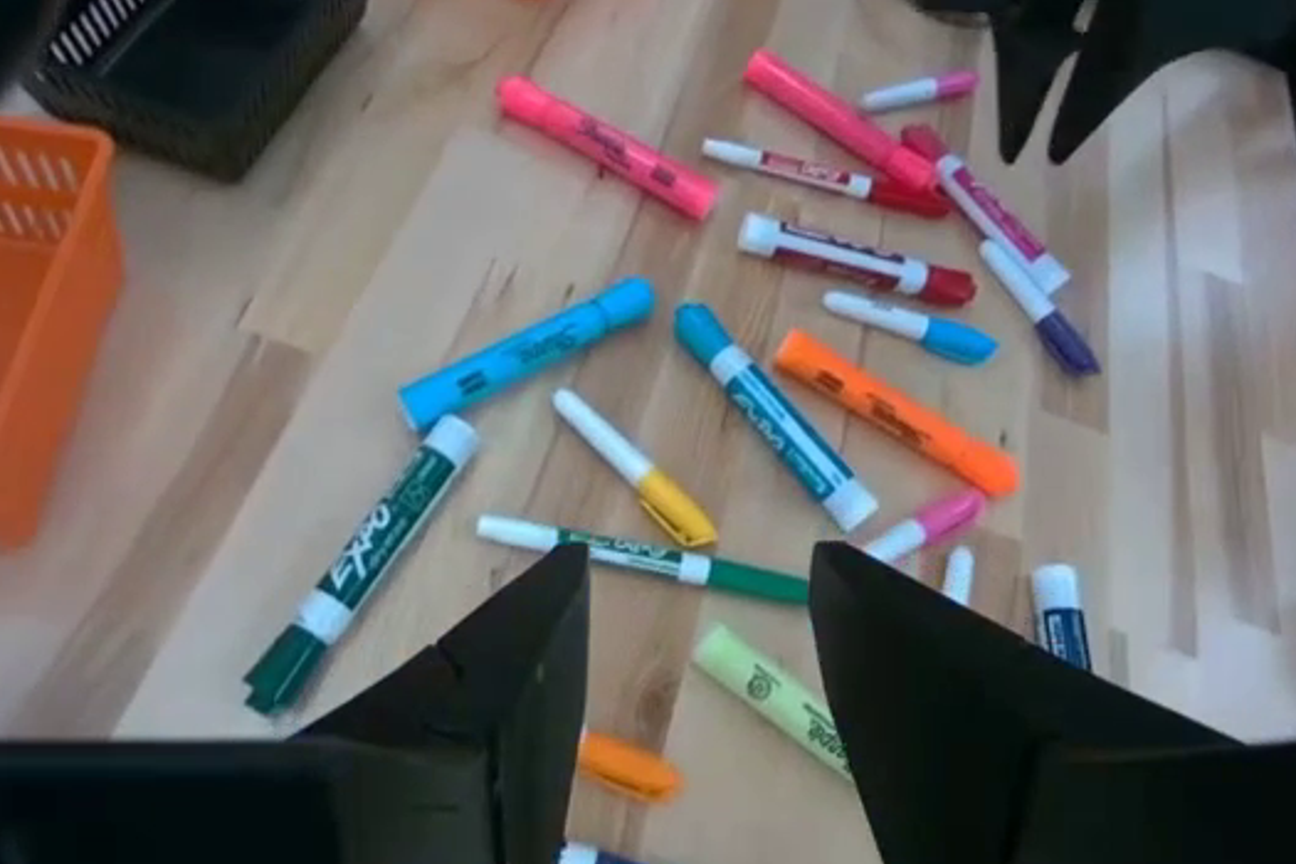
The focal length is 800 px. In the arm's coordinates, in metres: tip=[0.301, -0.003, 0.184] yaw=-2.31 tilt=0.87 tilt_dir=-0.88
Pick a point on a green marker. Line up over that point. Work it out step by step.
Green marker: at (280, 672)
Where the gripper would land: (574, 772)
Gap right in the picture ≈ -0.099 m
Gap up in the picture ≈ 0.026 m
Picture right, in the arm's axes = (cos(yaw), sin(yaw)) = (cos(-2.31), sin(-2.31)) = (-0.674, -0.739)
Picture up, in the arm's axes = (-sin(yaw), cos(yaw)) = (0.739, -0.674)
Move = gap right · picture right + gap up · picture up = -0.099 · (-0.674, -0.739) + 0.026 · (0.739, -0.674) = (0.086, 0.056) m
New position = tip + move = (0.301, -0.003) + (0.086, 0.056) = (0.387, 0.053) m
Length of the move = √(0.086² + 0.056²) = 0.103 m
Lined up to begin with (within 0.02 m)? 0.103 ≥ 0.02, so no
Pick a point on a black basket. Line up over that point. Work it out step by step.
Black basket: at (176, 67)
Where the gripper would land: (574, 772)
Gap right in the picture ≈ -0.201 m
Gap up in the picture ≈ 0.300 m
Picture right, in the arm's axes = (cos(yaw), sin(yaw)) = (cos(-2.31), sin(-2.31)) = (-0.674, -0.739)
Picture up, in the arm's axes = (-sin(yaw), cos(yaw)) = (0.739, -0.674)
Move = gap right · picture right + gap up · picture up = -0.201 · (-0.674, -0.739) + 0.300 · (0.739, -0.674) = (0.357, -0.054) m
New position = tip + move = (0.301, -0.003) + (0.357, -0.054) = (0.658, -0.057) m
Length of the move = √(0.357² + (-0.054)²) = 0.361 m
Lined up to begin with (within 0.02 m)? 0.361 ≥ 0.02, so no
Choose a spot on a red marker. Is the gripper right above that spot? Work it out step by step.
Red marker: at (867, 188)
Where the gripper would land: (574, 772)
Gap right in the picture ≈ 0.142 m
Gap up in the picture ≈ 0.288 m
Picture right, in the arm's axes = (cos(yaw), sin(yaw)) = (cos(-2.31), sin(-2.31)) = (-0.674, -0.739)
Picture up, in the arm's axes = (-sin(yaw), cos(yaw)) = (0.739, -0.674)
Move = gap right · picture right + gap up · picture up = 0.142 · (-0.674, -0.739) + 0.288 · (0.739, -0.674) = (0.117, -0.299) m
New position = tip + move = (0.301, -0.003) + (0.117, -0.299) = (0.418, -0.302) m
Length of the move = √(0.117² + (-0.299)²) = 0.321 m
Lined up (within 0.02 m)? 0.321 ≥ 0.02, so no
